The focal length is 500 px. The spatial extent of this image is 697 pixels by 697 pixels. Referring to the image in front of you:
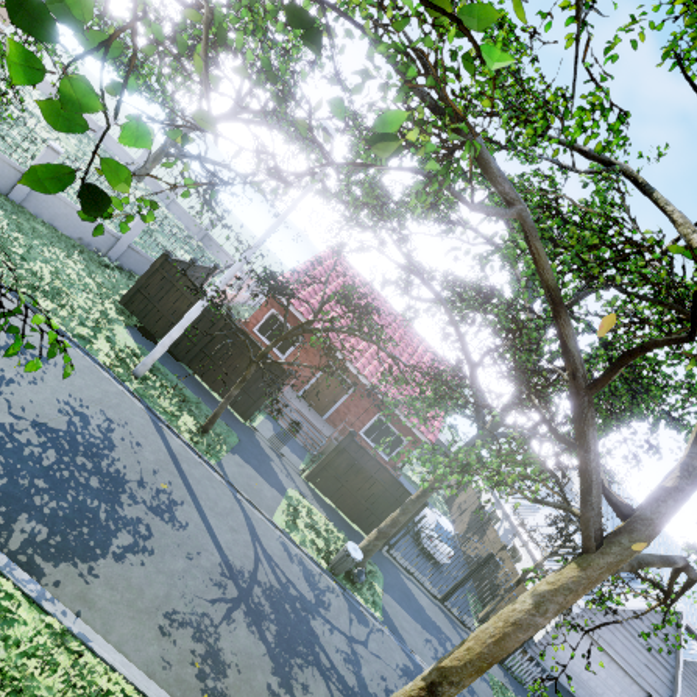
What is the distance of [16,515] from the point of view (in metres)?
8.24

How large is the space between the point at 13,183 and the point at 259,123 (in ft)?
84.1

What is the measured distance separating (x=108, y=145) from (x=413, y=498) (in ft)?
131

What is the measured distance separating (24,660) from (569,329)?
27.5 ft

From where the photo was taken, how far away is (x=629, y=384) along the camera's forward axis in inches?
576

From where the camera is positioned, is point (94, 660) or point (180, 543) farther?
point (180, 543)

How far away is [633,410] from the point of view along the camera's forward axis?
14401 mm

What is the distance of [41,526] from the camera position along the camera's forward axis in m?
8.41

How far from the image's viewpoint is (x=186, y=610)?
9.21m

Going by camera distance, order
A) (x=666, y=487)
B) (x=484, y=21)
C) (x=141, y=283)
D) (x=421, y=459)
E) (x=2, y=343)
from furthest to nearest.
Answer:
(x=141, y=283), (x=2, y=343), (x=421, y=459), (x=666, y=487), (x=484, y=21)

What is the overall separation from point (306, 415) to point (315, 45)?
2088cm

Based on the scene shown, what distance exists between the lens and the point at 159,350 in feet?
48.8

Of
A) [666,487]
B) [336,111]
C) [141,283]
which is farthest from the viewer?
[141,283]

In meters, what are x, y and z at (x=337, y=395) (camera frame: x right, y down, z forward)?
(-0.47, 2.35, 23.85)

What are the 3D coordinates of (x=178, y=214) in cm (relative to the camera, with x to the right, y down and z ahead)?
(-1351, -1051, 4175)

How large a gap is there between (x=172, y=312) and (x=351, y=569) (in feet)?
35.6

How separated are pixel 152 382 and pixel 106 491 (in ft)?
18.9

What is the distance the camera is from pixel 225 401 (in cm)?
1541

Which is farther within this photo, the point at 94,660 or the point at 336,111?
the point at 94,660

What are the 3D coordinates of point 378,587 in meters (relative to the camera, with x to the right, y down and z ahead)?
(1.01, 7.99, 15.98)

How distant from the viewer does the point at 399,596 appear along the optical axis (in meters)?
16.6

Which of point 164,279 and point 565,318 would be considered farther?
point 164,279

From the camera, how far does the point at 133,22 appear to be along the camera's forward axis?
1448 mm
